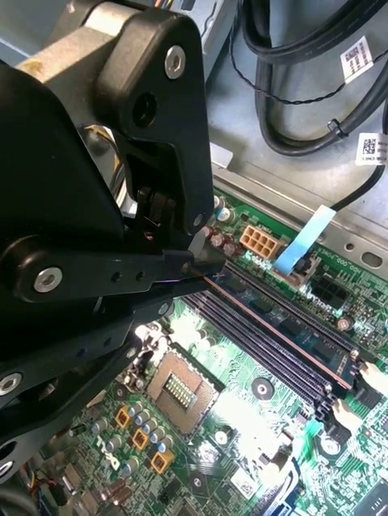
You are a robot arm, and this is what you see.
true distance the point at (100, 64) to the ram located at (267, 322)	0.133 m
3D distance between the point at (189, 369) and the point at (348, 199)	0.128 m
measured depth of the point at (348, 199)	0.147 m
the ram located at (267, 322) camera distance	0.162 m
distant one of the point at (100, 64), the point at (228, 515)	the point at (228, 515)
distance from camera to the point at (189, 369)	0.191 m
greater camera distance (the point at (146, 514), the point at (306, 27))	the point at (146, 514)
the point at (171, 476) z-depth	0.199 m
